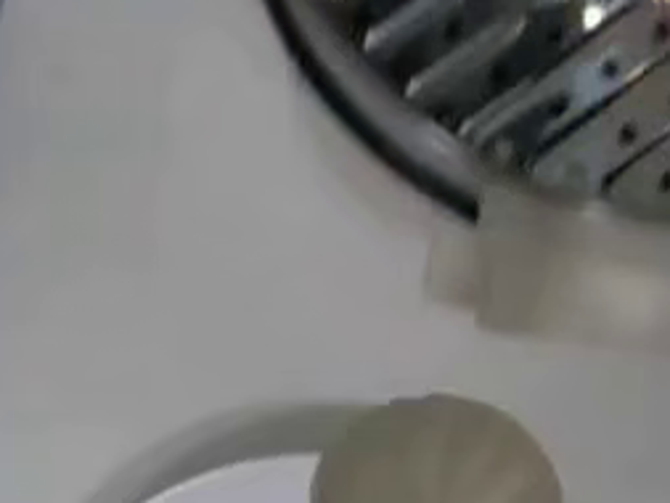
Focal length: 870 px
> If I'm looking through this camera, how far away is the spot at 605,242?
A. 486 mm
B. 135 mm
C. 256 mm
C.
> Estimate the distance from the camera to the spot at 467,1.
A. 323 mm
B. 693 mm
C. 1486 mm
A.
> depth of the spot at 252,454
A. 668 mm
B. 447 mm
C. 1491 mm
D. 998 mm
B.
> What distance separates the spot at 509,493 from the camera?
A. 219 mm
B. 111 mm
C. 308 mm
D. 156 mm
A.
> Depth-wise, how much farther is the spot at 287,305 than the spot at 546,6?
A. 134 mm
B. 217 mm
A.
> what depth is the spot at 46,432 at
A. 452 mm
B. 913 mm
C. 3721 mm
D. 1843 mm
A.
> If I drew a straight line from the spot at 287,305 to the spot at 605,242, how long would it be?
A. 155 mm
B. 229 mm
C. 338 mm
B.
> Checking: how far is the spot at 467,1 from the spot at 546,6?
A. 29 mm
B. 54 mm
A.
